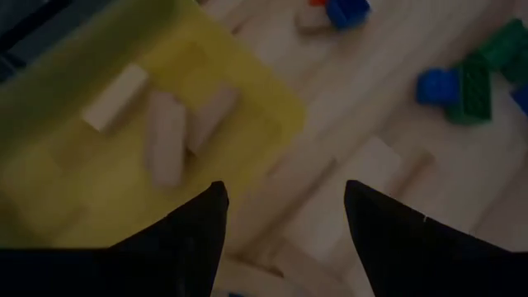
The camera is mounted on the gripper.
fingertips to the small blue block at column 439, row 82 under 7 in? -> No.
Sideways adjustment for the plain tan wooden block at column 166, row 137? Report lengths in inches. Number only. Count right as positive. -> -4.0
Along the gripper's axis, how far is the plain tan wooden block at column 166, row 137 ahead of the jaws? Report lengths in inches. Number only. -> 5.5
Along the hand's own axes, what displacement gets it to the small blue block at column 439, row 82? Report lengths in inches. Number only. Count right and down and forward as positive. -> (6.6, -1.1, 7.2)
